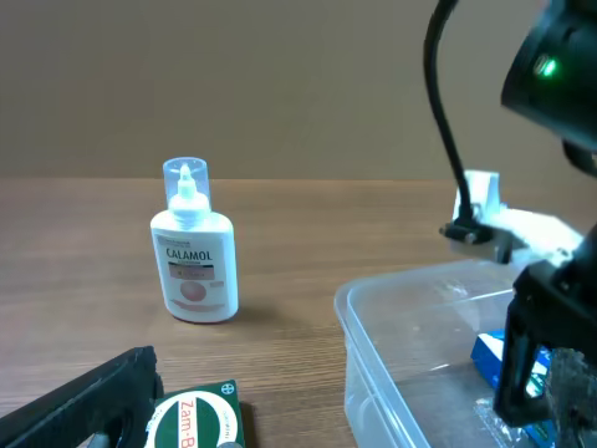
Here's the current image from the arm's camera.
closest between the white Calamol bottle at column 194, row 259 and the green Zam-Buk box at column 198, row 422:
The green Zam-Buk box.
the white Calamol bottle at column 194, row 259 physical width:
6.1cm.
